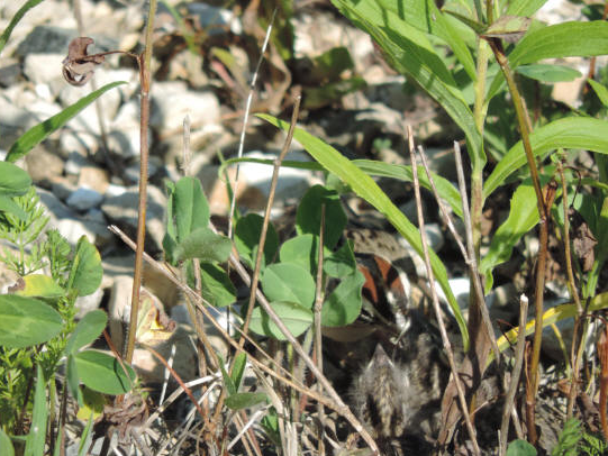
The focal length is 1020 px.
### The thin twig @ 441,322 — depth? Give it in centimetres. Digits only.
37.6

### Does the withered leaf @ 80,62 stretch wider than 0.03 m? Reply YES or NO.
NO

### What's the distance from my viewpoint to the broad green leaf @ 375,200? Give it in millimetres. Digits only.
403

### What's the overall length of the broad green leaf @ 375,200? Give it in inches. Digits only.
4.8

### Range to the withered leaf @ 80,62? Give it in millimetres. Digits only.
362

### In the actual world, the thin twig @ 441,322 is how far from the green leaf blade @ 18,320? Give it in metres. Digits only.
0.154

